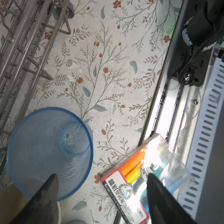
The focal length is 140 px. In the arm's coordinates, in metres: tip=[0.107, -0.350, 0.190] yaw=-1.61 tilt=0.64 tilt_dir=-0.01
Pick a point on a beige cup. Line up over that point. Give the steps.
Beige cup: pixel (6, 201)
Going straight down, the gripper lands at: (102, 147)
Gap right in the image ~ -0.112 m
Gap up in the image ~ -0.044 m
Image right, in the arm's axes = (cos(yaw), sin(yaw)) = (cos(-1.61), sin(-1.61)) = (-0.039, -0.999)
Image up, in the arm's axes = (-sin(yaw), cos(yaw)) = (0.999, -0.039)
Move = gap right * image right + gap up * image up = -0.112 * (-0.039, -0.999) + (-0.044) * (0.999, -0.039) = (-0.040, 0.114) m
New position = tip + move = (0.107, -0.350) + (-0.040, 0.114) = (0.067, -0.236) m
Distance to move = sqrt((-0.040)**2 + 0.114**2) = 0.121 m
Lined up to begin with (within 0.02 m)? 0.121 >= 0.02, so no
